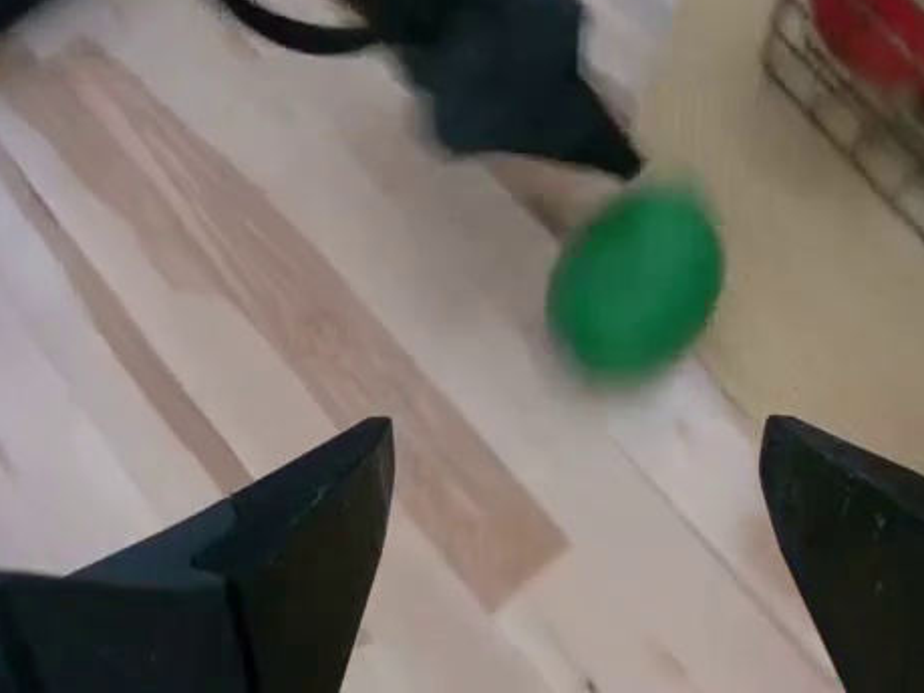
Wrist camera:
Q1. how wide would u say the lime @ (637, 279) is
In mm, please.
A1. 76 mm.

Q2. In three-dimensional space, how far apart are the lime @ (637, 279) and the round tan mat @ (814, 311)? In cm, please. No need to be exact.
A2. 10 cm.

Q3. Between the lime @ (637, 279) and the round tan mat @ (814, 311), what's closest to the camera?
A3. The lime.

